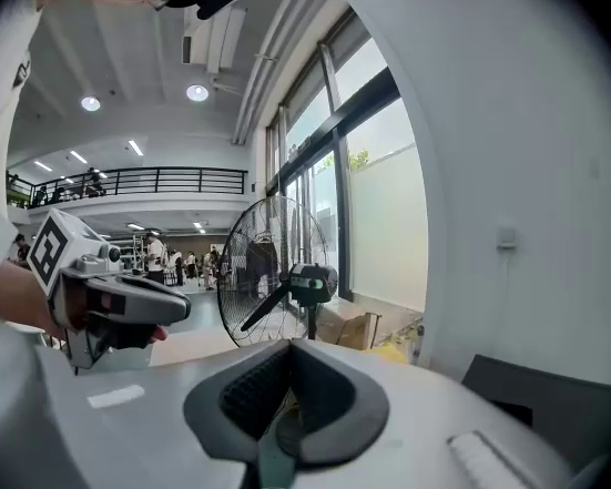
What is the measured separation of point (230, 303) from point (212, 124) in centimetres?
577.7

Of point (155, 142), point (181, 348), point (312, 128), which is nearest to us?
point (181, 348)

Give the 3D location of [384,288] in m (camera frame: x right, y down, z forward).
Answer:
(0.656, 0.358, 1.300)

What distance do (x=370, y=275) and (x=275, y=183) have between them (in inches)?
105.81

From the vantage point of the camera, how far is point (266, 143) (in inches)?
155.00

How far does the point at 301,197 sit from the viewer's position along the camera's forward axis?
2.478 m

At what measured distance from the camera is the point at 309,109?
84.90 inches

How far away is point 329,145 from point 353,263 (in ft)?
4.552

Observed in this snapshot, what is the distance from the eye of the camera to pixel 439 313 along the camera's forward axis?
0.682m

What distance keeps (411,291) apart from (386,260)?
32.2cm

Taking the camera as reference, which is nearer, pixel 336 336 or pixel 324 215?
pixel 336 336

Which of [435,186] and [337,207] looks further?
[337,207]

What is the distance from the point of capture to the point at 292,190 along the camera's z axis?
2.833 m

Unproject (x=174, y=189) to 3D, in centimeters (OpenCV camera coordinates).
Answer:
(-366.5, -165.2, 385.3)

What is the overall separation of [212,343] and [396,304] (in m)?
2.111

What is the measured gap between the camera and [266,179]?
3.944 metres

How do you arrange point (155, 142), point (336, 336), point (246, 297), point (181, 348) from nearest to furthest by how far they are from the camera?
point (246, 297) < point (336, 336) < point (181, 348) < point (155, 142)

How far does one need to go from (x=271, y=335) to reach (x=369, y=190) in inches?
54.75

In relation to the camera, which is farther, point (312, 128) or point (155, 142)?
point (155, 142)

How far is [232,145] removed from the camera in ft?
14.587

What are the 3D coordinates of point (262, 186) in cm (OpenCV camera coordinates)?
(-103.8, -142.3, 390.8)

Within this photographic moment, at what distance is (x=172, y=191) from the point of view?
3786 mm

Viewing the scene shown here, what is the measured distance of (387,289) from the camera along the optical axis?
1268mm
